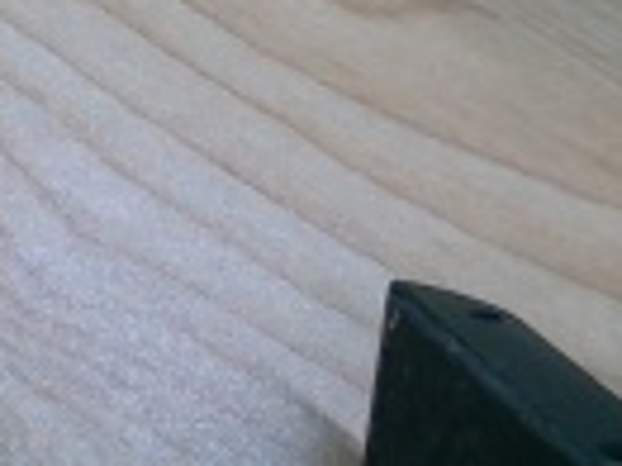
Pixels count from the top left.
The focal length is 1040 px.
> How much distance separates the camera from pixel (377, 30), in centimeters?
14.9 cm
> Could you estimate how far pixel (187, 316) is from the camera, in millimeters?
117 mm
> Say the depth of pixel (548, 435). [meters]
0.074 m
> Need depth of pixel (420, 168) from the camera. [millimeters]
136 mm
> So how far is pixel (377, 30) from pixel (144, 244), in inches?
1.9 in
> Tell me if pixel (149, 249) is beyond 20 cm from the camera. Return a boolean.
false
